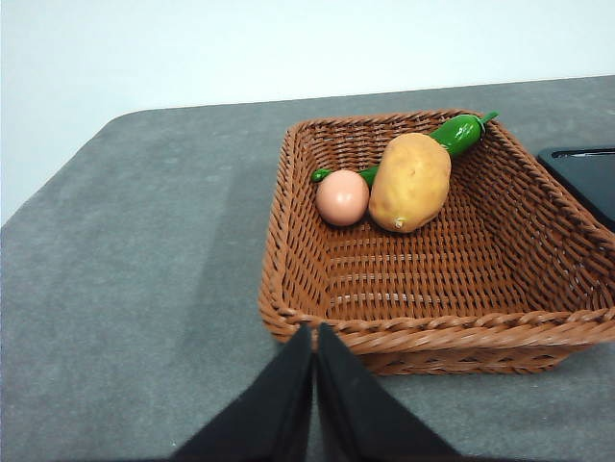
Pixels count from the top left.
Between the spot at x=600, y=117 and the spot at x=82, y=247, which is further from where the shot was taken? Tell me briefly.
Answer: The spot at x=600, y=117, by depth.
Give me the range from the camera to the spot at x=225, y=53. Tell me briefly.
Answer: Around 66.1 cm.
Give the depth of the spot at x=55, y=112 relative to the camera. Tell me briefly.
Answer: The spot at x=55, y=112 sits about 68.7 cm away.
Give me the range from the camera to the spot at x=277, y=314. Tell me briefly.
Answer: Around 20.9 cm.
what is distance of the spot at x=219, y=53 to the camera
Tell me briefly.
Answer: About 66.0 cm from the camera.
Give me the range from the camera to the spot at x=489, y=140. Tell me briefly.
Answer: The spot at x=489, y=140 sits about 38.4 cm away.
